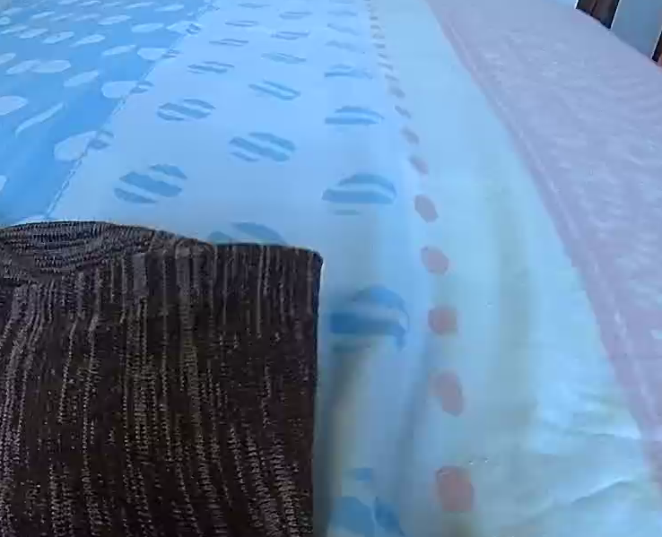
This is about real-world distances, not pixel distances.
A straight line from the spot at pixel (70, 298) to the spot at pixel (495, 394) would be 0.13 m long.
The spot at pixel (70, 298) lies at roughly 0.15 m from the camera.
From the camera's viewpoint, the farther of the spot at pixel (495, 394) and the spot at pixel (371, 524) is the spot at pixel (495, 394).
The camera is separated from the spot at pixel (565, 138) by 0.31 m.
